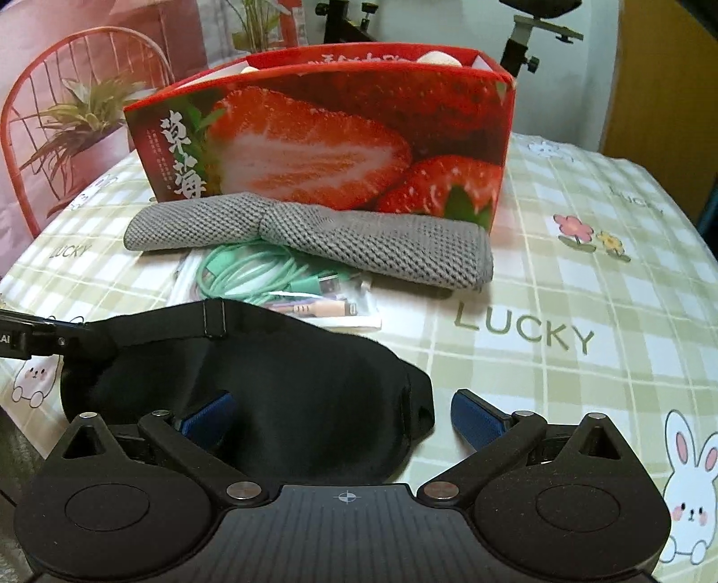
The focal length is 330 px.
line length point column 503, row 532 to the red strawberry box near column 323, row 144 ... 222 mm
point column 510, row 253 to point column 619, row 225 dist ... 161 mm
point column 366, row 354 camera depth ... 163 mm
spatial distance point column 366, row 354 to point column 72, row 315 ... 266 mm
greater camera distance (the red strawberry box near column 323, row 144, point column 111, row 273) ... point column 111, row 273
3D distance between point column 111, row 273 and point column 376, row 364 ... 264 mm
